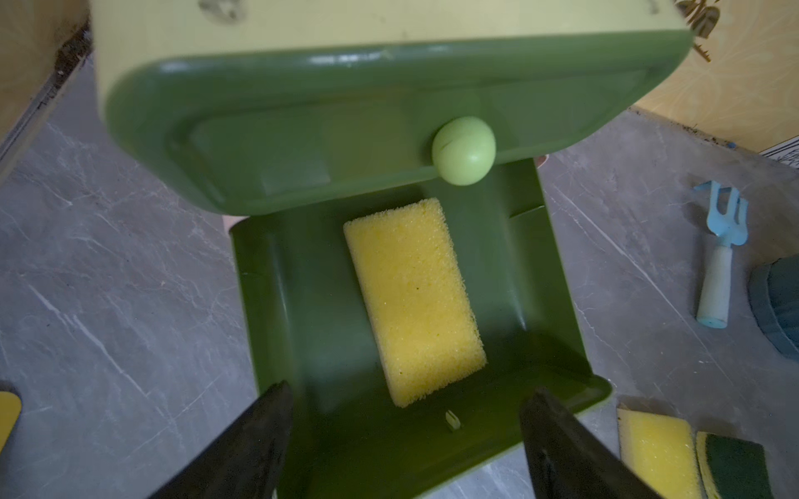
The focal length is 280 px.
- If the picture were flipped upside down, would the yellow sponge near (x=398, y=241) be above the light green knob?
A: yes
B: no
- A
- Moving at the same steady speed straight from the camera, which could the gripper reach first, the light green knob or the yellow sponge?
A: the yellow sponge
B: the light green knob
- B
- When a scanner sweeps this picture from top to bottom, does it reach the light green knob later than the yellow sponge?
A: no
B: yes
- A
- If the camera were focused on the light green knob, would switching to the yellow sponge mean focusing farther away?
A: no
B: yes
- B
